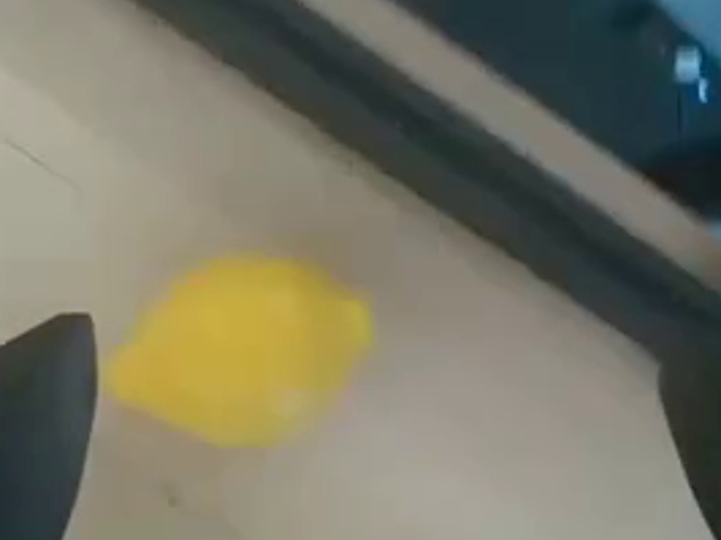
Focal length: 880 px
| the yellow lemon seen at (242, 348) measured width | 2.0 inches |
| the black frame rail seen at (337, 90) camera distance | 8.7 inches |
